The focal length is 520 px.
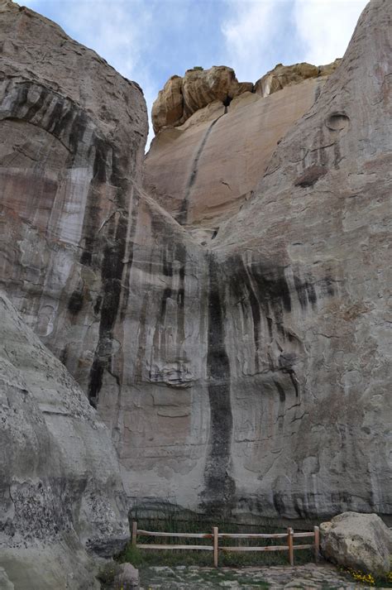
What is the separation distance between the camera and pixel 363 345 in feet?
32.5

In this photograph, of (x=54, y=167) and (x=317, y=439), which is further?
(x=54, y=167)

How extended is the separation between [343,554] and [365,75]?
10828 millimetres

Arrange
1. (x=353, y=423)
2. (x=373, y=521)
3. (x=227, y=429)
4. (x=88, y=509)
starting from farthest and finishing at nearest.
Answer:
1. (x=227, y=429)
2. (x=353, y=423)
3. (x=373, y=521)
4. (x=88, y=509)

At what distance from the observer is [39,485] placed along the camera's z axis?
17.1ft

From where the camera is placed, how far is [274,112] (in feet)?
65.2

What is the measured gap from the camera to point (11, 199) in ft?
36.2

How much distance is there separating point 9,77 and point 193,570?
34.5ft

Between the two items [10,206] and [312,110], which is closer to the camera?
[10,206]

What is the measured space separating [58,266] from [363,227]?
6.50m

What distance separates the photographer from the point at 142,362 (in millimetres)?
11562

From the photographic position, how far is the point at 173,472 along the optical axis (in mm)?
10891

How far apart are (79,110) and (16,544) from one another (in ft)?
32.4

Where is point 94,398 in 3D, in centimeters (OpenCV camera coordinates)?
(-220, 225, 1125)

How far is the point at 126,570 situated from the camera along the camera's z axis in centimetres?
618

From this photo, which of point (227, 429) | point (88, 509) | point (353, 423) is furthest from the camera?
point (227, 429)

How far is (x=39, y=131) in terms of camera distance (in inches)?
460

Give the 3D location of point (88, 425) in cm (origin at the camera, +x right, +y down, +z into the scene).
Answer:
(-152, 185, 731)

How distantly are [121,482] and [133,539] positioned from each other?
1.28 m

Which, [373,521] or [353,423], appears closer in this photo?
[373,521]

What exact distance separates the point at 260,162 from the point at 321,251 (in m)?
7.81

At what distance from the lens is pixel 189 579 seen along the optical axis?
7.24 m

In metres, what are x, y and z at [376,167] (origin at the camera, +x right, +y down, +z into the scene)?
(3.95, -2.79, 11.33)
